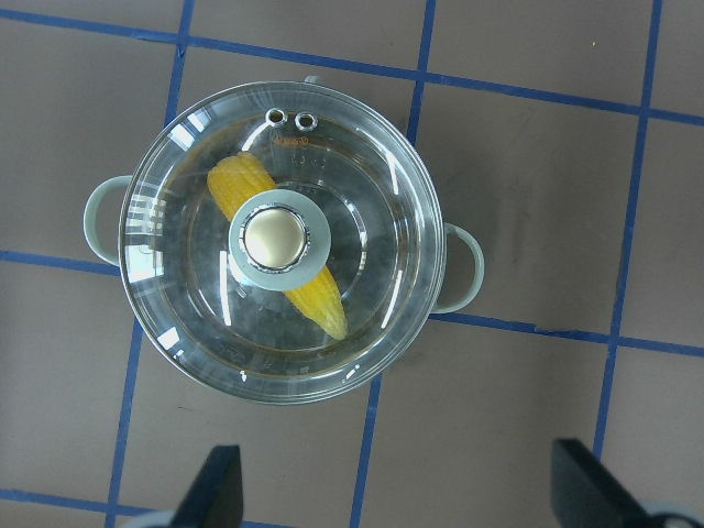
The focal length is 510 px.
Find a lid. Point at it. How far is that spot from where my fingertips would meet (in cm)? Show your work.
Where the fingertips would meet: pixel (393, 451), depth ≈ 16.0 cm
Lid: pixel (369, 193), depth ≈ 42.5 cm
Ahead = object depth - fingertip depth = 42.5 - 16.0 = 26.5 cm
Right of the fingertips ≈ -0.2 cm
Down from the fingertips ≈ -11.7 cm
Distance = √(ahead² + right² + down²) = √(26.5² + (-0.2)² + (-11.7)²) = 29.0 cm
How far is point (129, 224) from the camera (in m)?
0.378
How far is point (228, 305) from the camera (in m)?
0.428
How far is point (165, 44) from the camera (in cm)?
50.8
